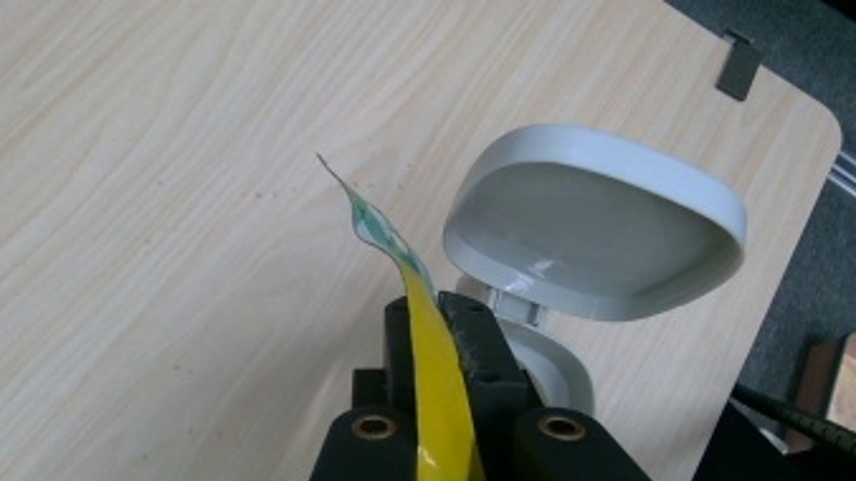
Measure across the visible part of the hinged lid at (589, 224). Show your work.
Actual size ≈ 7.3 cm
Edge pixels: (465, 183), (734, 272)
Size in pixels = √((734 − 465)² + (272 − 183)²) = 283 px
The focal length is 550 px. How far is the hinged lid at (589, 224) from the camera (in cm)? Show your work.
Distance from the camera = focal length × actual size / size in pixels = 550 × 7.3 / 283 = 14.2 cm
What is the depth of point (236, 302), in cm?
28.4
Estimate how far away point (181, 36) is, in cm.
32.1
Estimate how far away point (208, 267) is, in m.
0.29
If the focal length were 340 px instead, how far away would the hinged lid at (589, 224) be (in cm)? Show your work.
Distance from the camera = focal length × actual size / size in pixels = 340 × 7.3 / 283 = 8.8 cm
